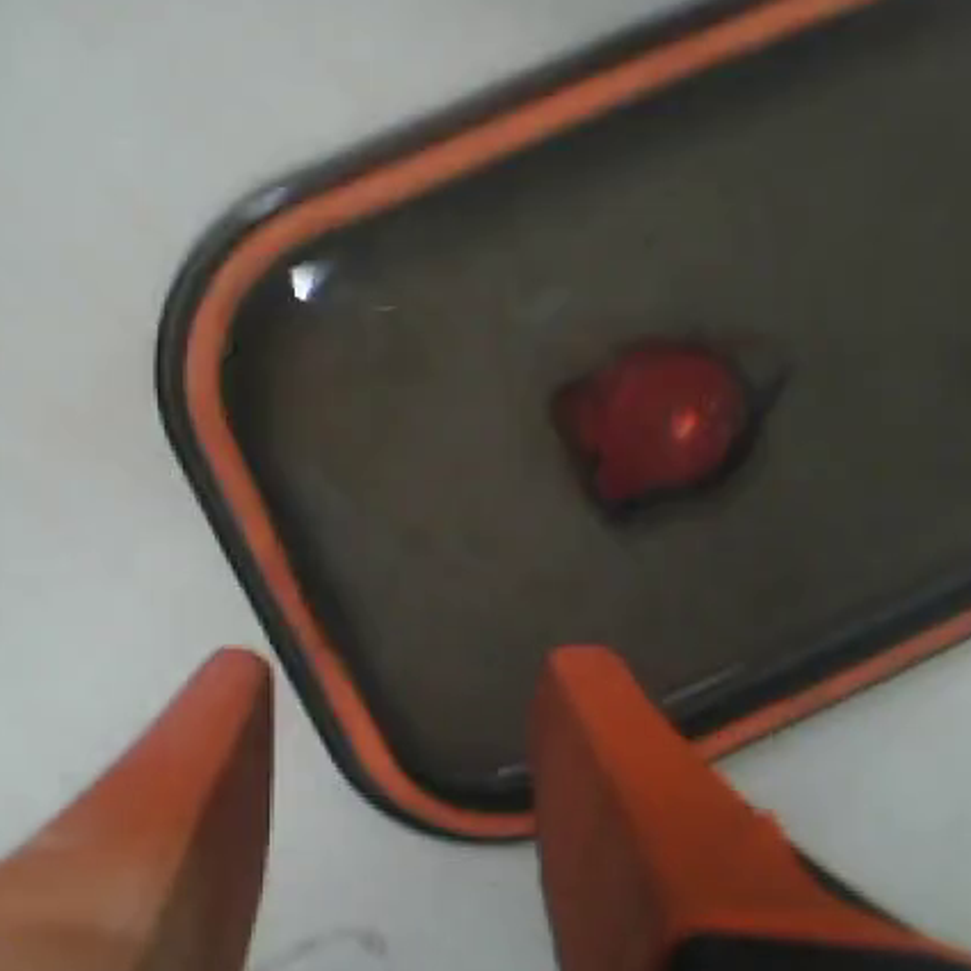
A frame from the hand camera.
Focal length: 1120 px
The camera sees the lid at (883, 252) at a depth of 0.24 metres.
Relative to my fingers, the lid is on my right.
